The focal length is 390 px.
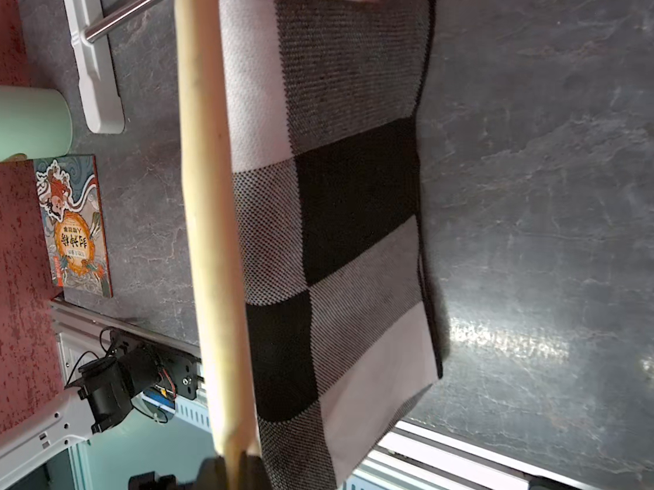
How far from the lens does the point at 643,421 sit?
380 millimetres

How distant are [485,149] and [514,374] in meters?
0.189

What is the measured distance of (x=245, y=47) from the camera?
7.52 inches

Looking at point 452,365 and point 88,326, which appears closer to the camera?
point 452,365

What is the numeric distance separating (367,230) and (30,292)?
73.1 centimetres

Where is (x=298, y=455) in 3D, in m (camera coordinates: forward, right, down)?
(0.243, -0.019, 0.121)

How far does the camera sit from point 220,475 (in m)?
0.082

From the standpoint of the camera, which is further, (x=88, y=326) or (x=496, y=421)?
(x=88, y=326)

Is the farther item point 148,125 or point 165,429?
point 165,429

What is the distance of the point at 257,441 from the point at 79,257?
0.691 m

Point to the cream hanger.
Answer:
(207,155)

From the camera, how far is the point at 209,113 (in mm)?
93

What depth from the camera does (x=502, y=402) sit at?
415 mm

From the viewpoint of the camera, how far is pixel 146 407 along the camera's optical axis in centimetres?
64.6

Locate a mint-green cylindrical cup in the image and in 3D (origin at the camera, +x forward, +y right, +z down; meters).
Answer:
[13,122], at (0.488, -0.454, -0.169)

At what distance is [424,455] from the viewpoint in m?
0.457

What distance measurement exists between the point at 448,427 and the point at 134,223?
0.480 m

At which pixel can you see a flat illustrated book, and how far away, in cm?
[73, 226], 61.8 cm

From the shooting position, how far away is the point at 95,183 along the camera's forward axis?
57.8 centimetres

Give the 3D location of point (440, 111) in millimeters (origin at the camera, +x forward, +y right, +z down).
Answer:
(381, 92, -107)
